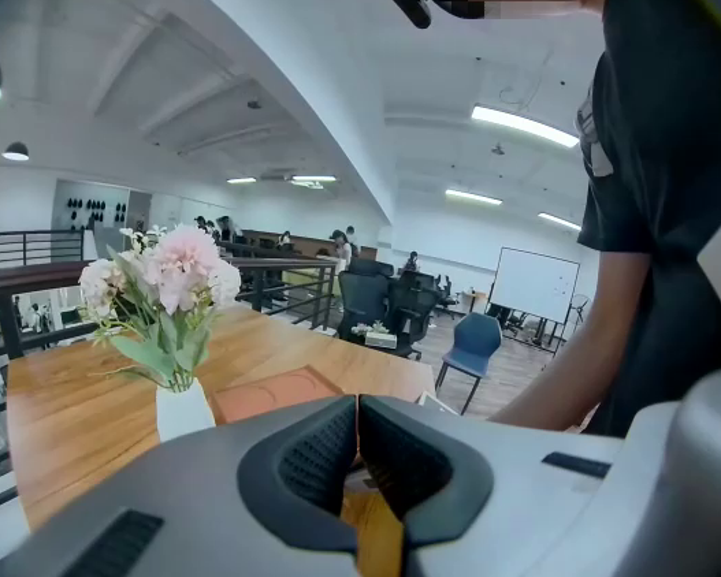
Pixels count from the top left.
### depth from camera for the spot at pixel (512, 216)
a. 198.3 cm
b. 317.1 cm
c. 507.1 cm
c

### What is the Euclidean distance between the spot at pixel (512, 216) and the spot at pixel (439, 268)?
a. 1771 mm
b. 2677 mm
b

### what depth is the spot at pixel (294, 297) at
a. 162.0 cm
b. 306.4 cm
b

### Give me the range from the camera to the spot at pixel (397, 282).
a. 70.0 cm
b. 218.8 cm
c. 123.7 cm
b

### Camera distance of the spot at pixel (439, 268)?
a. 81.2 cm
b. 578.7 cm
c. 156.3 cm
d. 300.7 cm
b

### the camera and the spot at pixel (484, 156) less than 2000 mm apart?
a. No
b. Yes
a

